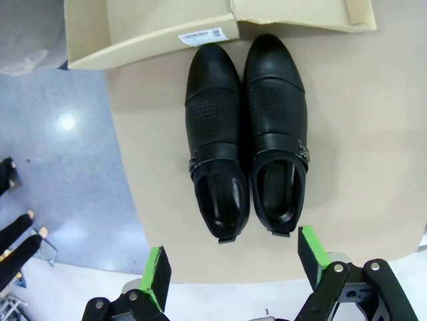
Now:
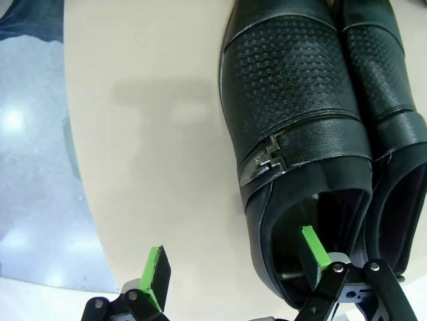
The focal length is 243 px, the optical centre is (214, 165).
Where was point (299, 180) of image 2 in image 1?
[200, 170]
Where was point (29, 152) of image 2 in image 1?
[85, 154]
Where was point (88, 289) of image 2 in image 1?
[136, 272]
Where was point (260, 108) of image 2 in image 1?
[194, 137]
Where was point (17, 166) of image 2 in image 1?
[74, 166]
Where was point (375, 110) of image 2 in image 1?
[253, 133]
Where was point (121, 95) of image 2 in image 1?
[140, 130]
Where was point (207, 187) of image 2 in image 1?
[187, 175]
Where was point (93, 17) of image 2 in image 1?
[121, 89]
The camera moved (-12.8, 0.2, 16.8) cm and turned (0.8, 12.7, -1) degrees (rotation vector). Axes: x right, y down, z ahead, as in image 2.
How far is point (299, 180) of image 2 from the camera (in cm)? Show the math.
In image 1: (200, 170)
Lens distortion: small
Corrected for the turn = (200, 170) rotated by (-0.8, -12.7, 1) degrees = (144, 173)
Disparity in x = 144 - 299 = -155 px
Pixels from centre = 144 - 214 = -70 px
Depth = (focal length * move right - pixels from centre * move ahead) / disparity = (243 * (-12.8) - (-70) * 16.8) / (-155) = (-3110.4 - (-1176)) / (-155) = -1934.4 / (-155) = 12.5 cm
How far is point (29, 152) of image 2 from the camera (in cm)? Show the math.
In image 1: (85, 154)
Lens distortion: too large to triangulate
Depth by eye: about 105.2 cm
